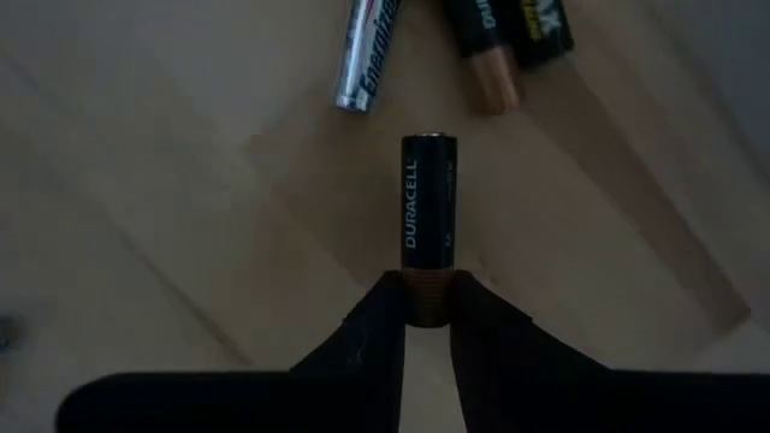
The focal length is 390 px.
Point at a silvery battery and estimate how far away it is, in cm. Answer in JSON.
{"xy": [368, 53], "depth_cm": 10.7}
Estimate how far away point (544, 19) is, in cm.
10.4
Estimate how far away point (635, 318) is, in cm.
13.4
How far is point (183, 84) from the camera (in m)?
0.119
